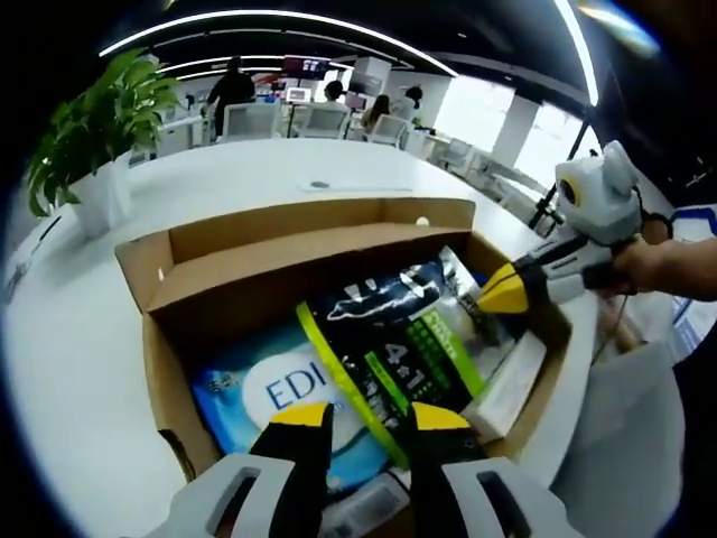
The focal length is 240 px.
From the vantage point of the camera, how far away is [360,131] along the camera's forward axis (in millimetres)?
2497

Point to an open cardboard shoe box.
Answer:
(151, 279)

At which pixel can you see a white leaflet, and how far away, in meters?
(510,381), 0.139 meters

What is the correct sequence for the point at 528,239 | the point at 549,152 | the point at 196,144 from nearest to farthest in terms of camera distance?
the point at 528,239, the point at 196,144, the point at 549,152

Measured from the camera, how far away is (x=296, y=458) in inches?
2.37

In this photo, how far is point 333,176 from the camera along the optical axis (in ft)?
1.671

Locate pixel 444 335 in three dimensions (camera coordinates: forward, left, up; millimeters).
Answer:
(167, -54, -30)

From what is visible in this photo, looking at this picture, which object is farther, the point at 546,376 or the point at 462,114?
the point at 462,114

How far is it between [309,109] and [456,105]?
12.300 feet

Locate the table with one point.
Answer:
(68, 371)

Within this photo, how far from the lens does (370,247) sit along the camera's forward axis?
0.162 meters

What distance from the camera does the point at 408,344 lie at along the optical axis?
0.510 feet

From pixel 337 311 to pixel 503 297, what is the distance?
0.134m

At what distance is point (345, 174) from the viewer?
54.0cm

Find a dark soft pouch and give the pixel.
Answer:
(392, 325)

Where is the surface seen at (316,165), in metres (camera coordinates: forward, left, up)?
(0.551, 0.144, 0.342)

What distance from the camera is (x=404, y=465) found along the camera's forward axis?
0.381ft

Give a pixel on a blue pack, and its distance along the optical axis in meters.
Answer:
(279, 392), 0.127 meters

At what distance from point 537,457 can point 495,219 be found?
64.5 cm

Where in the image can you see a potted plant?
(95, 122)

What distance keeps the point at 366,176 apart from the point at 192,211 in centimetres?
42.4

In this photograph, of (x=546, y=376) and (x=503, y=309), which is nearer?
(x=546, y=376)

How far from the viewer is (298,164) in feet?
1.766
